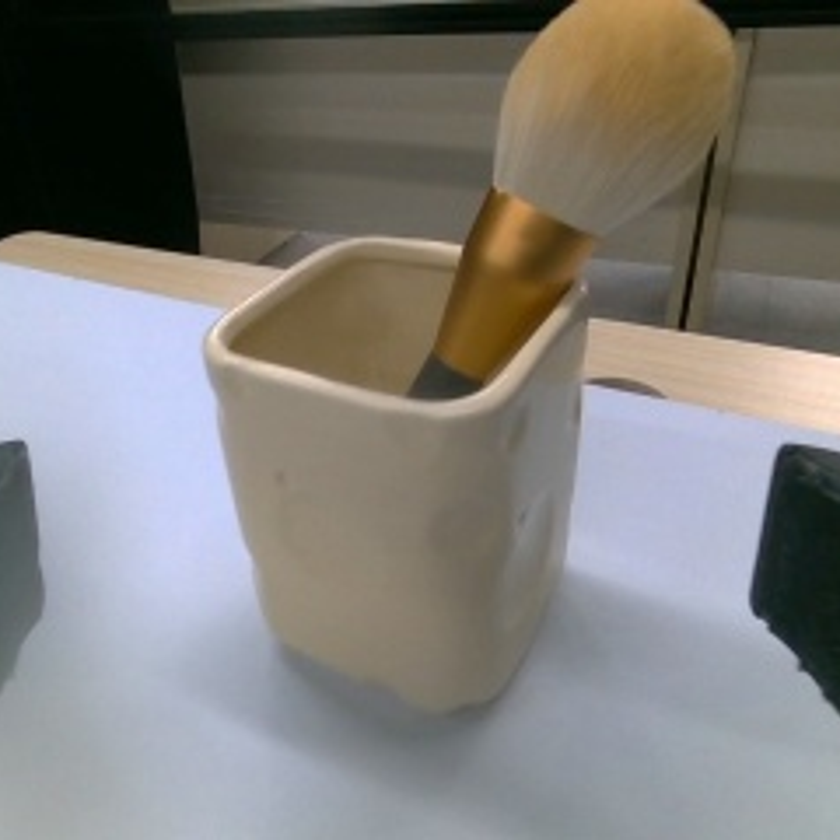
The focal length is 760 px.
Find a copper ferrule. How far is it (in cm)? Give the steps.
Position in the image: (523, 257)
Edge pixels: (460, 372), (543, 214)
Apparent size = √((543 − 460)² + (372 − 214)²) = 178 px
Physical size ≈ 4.4 cm
Depth = focal length × physical size / apparent size = 760 × 4.4 / 178 = 18.8 cm
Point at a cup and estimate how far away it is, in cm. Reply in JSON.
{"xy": [400, 495], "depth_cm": 16.9}
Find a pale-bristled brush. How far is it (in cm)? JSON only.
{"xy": [617, 99], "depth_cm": 15.9}
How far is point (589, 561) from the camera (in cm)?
26.1
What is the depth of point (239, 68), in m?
1.533
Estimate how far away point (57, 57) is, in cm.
128.7
